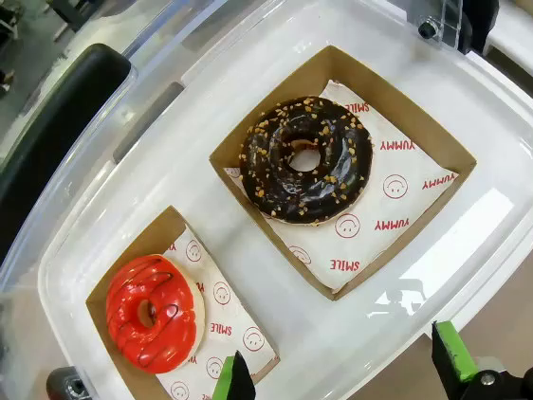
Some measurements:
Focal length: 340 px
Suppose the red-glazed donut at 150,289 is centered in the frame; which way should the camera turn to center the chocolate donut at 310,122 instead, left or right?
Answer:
right
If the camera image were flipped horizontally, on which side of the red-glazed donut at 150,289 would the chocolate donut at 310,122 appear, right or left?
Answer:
left
